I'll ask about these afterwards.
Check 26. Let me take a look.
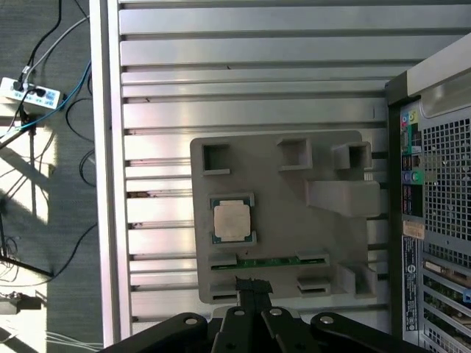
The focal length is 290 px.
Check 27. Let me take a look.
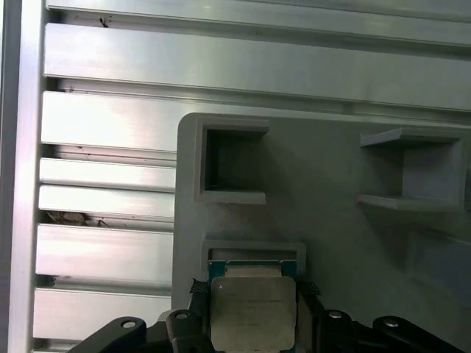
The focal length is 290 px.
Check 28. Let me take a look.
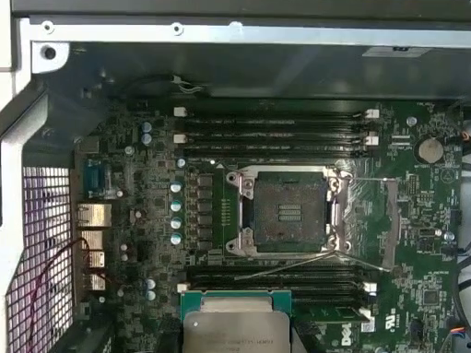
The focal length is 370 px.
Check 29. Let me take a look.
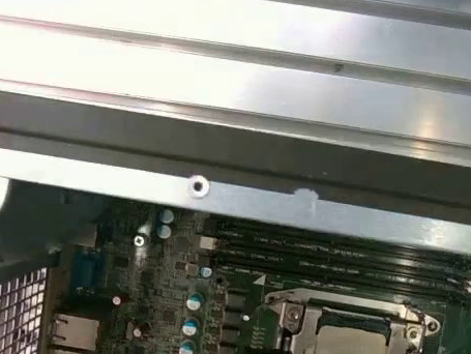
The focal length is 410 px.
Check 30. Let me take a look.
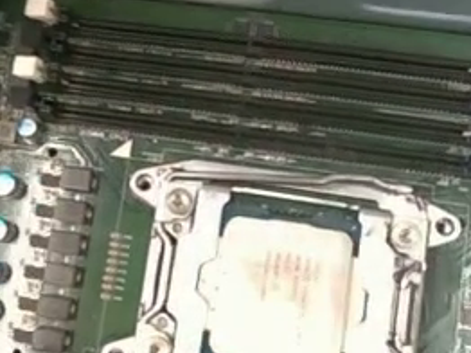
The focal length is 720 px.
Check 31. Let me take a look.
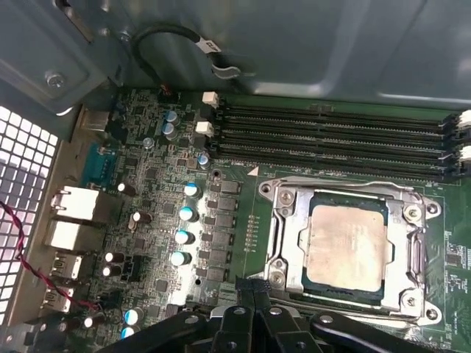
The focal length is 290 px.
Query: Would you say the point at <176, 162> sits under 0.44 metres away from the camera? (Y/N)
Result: Y
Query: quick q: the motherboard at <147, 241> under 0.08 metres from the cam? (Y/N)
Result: N
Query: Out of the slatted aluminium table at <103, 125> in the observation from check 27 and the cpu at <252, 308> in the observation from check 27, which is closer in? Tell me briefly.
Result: I'd say the cpu.
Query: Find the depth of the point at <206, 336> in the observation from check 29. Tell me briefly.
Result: Maybe 0.238 metres.
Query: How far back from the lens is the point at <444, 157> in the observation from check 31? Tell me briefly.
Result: Its depth is about 0.166 metres.
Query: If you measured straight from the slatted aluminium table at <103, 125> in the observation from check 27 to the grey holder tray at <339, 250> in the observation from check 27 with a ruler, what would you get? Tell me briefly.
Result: 0.160 metres or so.
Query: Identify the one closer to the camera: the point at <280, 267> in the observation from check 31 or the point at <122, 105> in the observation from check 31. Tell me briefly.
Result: The point at <280, 267> in the observation from check 31 is nearer.
